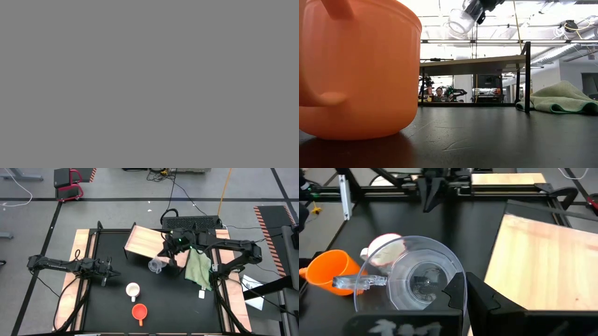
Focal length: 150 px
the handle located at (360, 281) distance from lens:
13.0 cm
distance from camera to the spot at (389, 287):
15.1 cm
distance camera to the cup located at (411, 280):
16.1 cm
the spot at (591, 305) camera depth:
19.9 cm
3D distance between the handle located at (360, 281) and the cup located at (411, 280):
4.9 cm
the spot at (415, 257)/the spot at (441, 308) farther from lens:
the spot at (415, 257)
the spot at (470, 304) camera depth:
8.3 cm
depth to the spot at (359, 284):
12.9 cm
